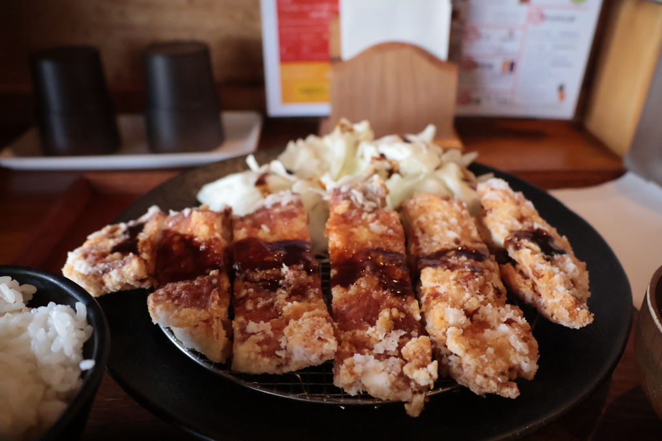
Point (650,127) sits 38.8 cm from the camera.
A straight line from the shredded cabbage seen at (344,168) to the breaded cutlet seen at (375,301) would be 13.9 cm long.
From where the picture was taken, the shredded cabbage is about 38.1 cm away.
